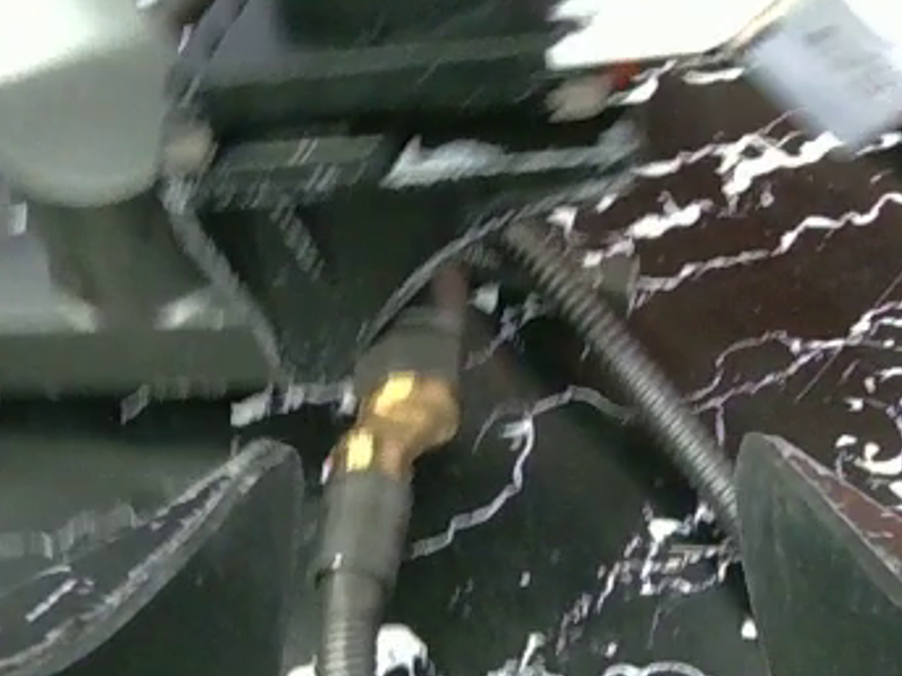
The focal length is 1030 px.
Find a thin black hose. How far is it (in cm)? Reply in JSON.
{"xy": [599, 323], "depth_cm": 32.8}
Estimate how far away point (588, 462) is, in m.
0.311
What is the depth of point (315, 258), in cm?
23.9
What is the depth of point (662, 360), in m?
0.339
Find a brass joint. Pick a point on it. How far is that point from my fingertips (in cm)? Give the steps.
Where the fingertips would meet: pixel (512, 454), depth ≈ 14.9 cm
Brass joint: pixel (412, 415), depth ≈ 25.6 cm
Forward = object depth − fingertip depth = 25.6 − 14.9 = 10.7 cm
Right of the fingertips ≈ -2.6 cm
Down from the fingertips ≈ 0.4 cm
Straight-line distance = √(forward² + right² + down²) = √(10.7² + (-2.6)² + 0.4²) = 11.0 cm
